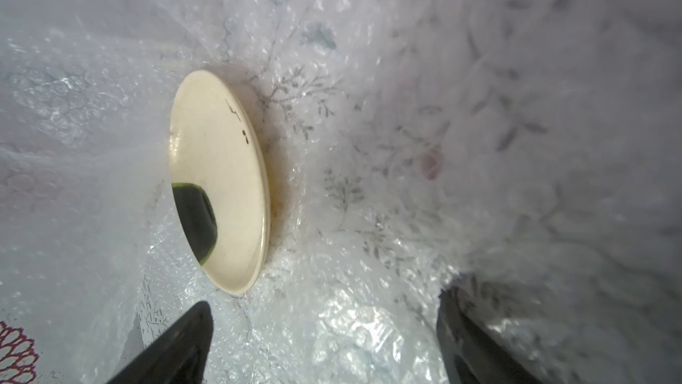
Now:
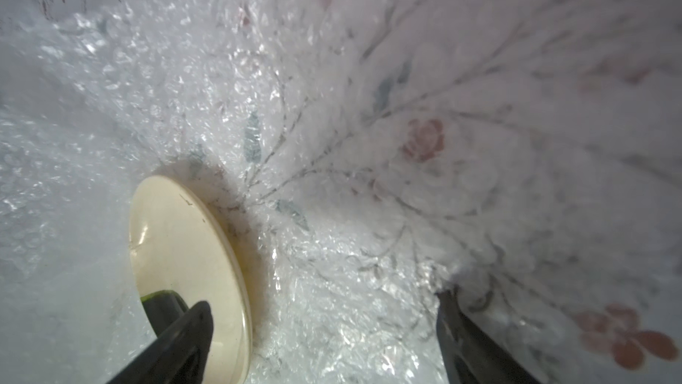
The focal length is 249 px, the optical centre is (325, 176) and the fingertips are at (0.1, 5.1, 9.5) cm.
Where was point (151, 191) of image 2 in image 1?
[198, 86]
